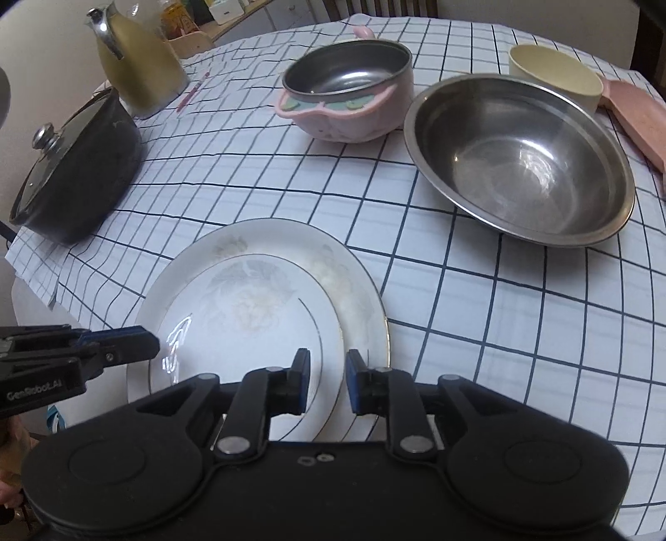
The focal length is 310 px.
(1) Depth estimate for the shiny steel bowl at (520, 162), please. In inches, please. Digits only.
Solution: 9
(2) Report the depth value at pixel (254, 258). In inches, please. Digits only.
Solution: 9
(3) Estimate how far the shiny steel bowl at (520, 162) lies from pixel (374, 330) in the physical scene. In inches, please. Digits only.
Solution: 8
(4) What is the range offset of pixel (165, 211) behind pixel (334, 329)? In inches, please. Digits only.
Solution: 5
(5) Is pixel (331, 388) more distant from the camera than 10 inches? Answer yes or no.
Solution: no
(6) Measure how far pixel (254, 258) and pixel (331, 388) are from each other. In inches, please. Digits only.
Solution: 4
(7) How far does pixel (240, 271) lie from the point of view of this shot? In inches, please. Digits only.
Solution: 9
(8) Is pixel (374, 330) nearer than 4.1 inches to the camera or not? Answer yes or no.
Solution: no
